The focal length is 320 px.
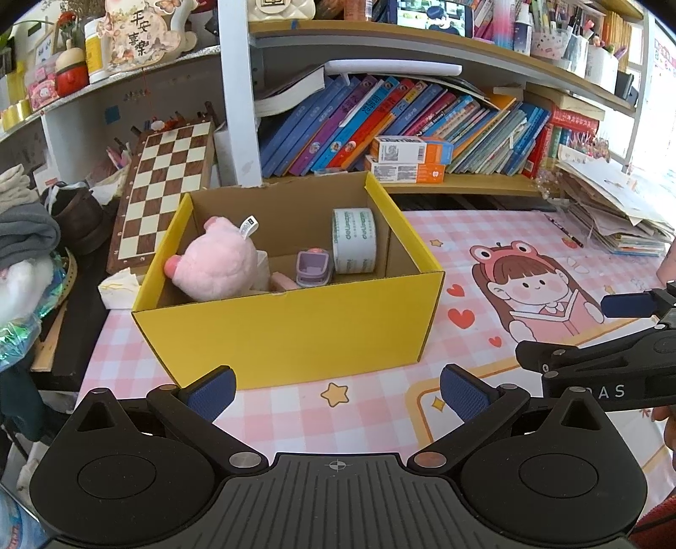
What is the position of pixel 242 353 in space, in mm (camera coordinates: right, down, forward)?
(-78, 50, 243)

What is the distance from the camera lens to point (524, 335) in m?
0.328

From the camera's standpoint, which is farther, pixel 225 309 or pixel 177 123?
pixel 177 123

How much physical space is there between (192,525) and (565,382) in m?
0.141

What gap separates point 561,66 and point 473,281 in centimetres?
48.3

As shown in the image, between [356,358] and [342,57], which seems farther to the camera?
[342,57]

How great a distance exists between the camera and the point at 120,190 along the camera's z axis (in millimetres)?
469

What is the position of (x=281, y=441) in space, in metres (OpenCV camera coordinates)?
(-0.049, 0.127, 0.245)

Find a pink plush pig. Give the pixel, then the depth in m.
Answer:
(216, 263), 0.252 m

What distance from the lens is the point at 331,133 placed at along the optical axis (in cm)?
51.5

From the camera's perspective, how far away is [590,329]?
32.9 centimetres

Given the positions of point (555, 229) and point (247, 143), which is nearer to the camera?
point (247, 143)

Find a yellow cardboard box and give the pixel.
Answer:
[295, 330]

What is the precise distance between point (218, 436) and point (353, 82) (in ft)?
1.851

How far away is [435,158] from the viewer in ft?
1.700

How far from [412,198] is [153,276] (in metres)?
0.549

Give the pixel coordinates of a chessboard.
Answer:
(164,190)

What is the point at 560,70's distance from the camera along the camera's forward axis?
379 millimetres

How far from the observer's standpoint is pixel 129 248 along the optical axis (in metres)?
0.368

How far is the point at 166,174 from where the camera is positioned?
1.354ft
